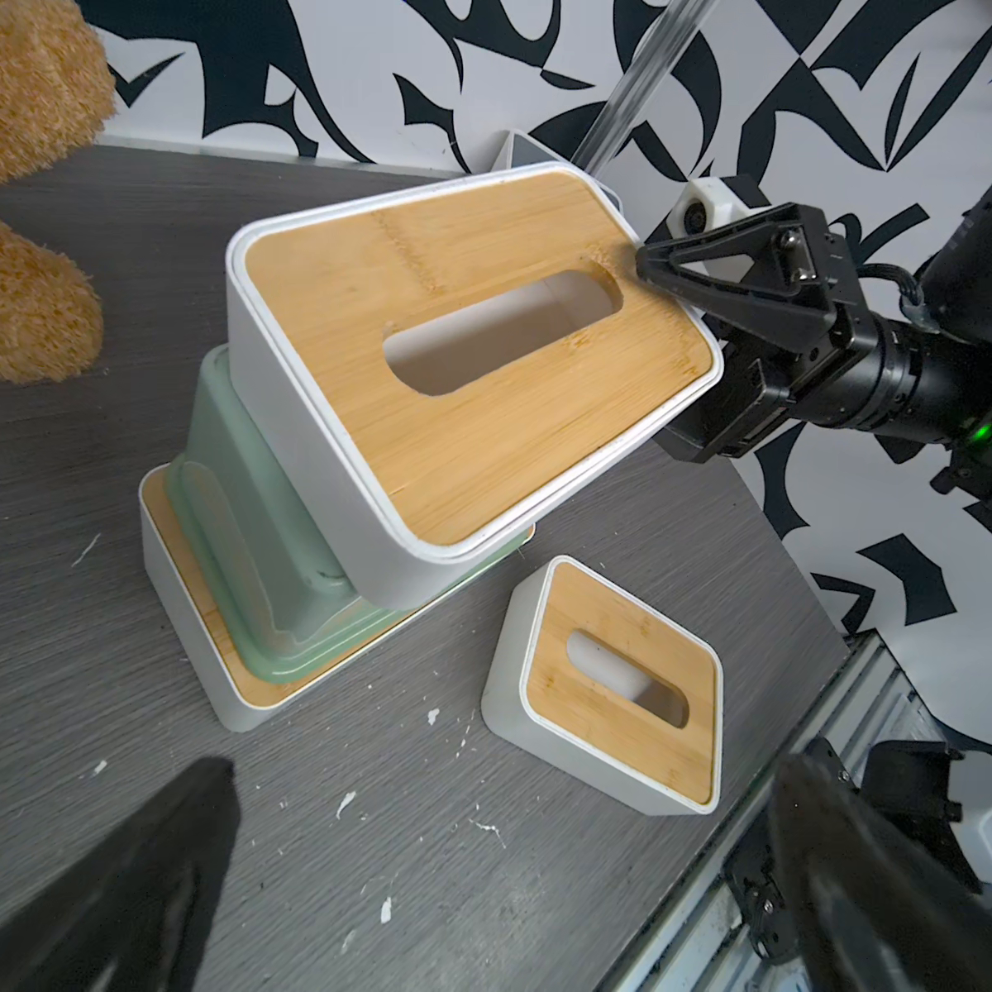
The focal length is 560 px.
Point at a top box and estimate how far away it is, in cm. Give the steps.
Position in the image: (460, 356)
Endpoints: (343, 204), (561, 499)
Size in pixels = sqrt((561 - 343)^2 + (499 - 204)^2) = 367 px
Physical size: about 12.6 cm
Depth = focal length * physical size / size in pixels = 560 * 12.6 / 367 = 19.2 cm
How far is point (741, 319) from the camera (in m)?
0.24
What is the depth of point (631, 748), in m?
0.39
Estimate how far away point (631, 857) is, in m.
0.42
